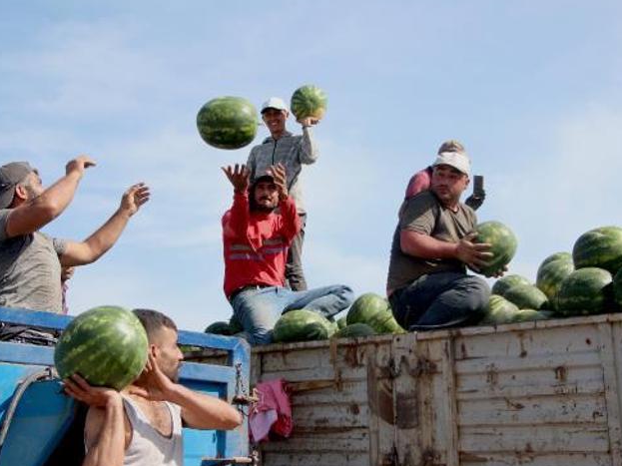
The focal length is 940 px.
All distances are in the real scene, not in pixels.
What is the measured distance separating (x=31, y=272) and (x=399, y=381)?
252cm

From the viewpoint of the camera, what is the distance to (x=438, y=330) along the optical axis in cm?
610

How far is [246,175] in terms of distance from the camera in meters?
7.27

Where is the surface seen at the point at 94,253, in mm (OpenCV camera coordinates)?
(-1302, 126, 5650)

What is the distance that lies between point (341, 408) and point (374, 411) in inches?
12.1

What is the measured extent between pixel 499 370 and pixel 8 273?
291cm

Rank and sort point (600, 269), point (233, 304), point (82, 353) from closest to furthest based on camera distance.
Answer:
point (82, 353), point (600, 269), point (233, 304)

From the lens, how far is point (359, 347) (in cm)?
645

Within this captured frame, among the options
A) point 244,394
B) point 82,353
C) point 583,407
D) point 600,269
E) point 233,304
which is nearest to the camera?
point 82,353

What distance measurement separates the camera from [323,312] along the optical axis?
794 centimetres

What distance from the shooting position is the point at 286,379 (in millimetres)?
6842

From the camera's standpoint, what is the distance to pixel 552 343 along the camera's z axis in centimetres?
554

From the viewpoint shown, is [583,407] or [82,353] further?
[583,407]

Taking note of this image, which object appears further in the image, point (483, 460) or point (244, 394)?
point (483, 460)

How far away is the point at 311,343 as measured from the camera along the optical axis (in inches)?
265

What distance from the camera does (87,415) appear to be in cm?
341

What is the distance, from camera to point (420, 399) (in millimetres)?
6018

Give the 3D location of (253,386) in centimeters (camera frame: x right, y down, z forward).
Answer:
(-43, 113, 693)

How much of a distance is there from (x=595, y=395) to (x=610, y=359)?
0.73 ft

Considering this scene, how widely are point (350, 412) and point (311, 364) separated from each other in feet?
1.70

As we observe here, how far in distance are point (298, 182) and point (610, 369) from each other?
409cm

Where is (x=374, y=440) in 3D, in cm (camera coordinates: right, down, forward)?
(42, 137, 620)

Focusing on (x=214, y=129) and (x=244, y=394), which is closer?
(x=244, y=394)
